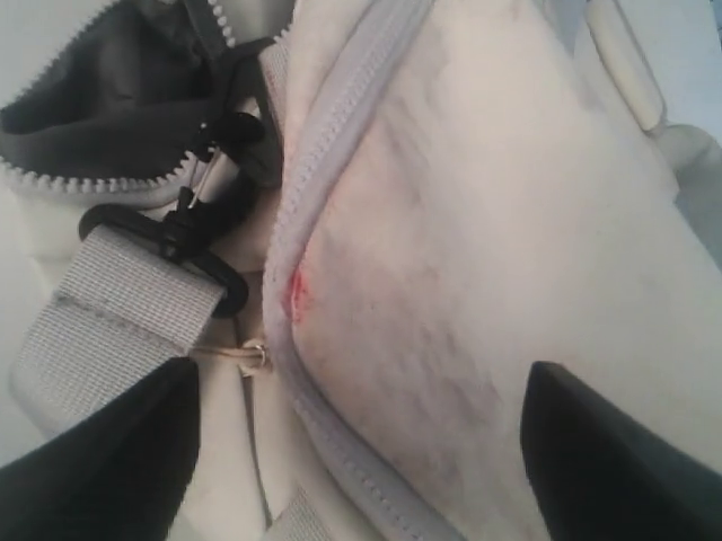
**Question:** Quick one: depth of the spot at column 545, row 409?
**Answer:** 10.8 centimetres

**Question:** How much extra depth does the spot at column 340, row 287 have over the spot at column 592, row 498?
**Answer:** 8.8 centimetres

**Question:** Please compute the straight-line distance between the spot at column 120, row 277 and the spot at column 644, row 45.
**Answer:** 49.2 centimetres

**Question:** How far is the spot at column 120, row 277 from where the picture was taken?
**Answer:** 15.8 centimetres

